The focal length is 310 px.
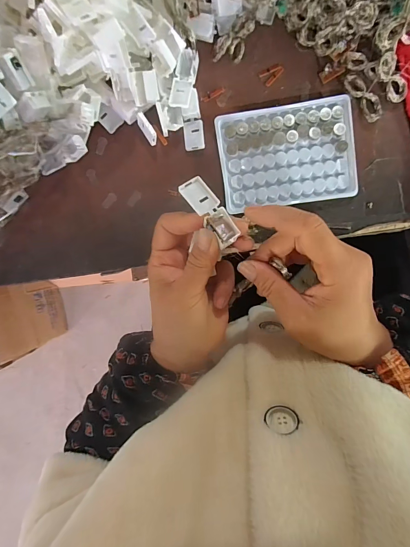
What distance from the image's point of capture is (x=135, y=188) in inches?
13.32

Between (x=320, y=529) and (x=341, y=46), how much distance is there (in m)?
0.371

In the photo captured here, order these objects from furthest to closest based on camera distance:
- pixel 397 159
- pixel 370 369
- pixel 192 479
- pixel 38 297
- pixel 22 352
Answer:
pixel 38 297 > pixel 22 352 > pixel 397 159 > pixel 370 369 > pixel 192 479

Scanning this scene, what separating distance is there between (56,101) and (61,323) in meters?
0.930

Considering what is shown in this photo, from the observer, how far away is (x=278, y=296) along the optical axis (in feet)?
0.745

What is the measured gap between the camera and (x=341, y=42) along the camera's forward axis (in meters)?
0.286

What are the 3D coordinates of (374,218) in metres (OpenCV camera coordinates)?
(0.173, -0.056, 0.312)

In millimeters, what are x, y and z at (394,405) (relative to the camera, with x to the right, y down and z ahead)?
(132, 92, 206)

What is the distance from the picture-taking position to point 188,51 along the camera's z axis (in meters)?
0.311

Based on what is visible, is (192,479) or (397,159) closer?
(192,479)

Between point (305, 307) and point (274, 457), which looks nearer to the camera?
point (274, 457)

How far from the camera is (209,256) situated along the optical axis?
0.778 feet

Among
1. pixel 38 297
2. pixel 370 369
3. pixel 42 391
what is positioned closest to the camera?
pixel 370 369

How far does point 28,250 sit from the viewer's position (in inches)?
13.93

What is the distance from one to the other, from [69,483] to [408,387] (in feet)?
0.988

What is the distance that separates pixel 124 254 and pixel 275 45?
25.5 cm

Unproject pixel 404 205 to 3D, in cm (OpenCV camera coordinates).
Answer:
(20.1, -6.8, 30.7)

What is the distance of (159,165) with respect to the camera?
333 mm

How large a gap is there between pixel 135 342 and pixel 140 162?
18.3 cm

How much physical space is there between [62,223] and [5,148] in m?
0.080

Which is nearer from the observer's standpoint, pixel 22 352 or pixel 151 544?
pixel 151 544

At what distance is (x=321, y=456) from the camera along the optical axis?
192 mm

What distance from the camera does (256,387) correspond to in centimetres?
24.8
